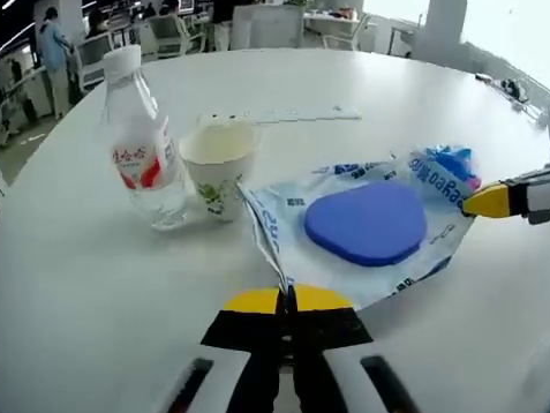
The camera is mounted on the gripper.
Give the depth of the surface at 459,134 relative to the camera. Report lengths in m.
Approximately 0.383 m.

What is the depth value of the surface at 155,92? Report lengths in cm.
Looks like 50.7 cm.

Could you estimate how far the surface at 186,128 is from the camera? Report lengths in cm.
It's roughly 37.9 cm from the lens.

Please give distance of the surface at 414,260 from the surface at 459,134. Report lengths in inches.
Roughly 16.2 in in a straight line.

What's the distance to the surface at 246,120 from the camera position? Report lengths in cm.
Looks like 39.1 cm.

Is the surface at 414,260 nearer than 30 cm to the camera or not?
Yes.

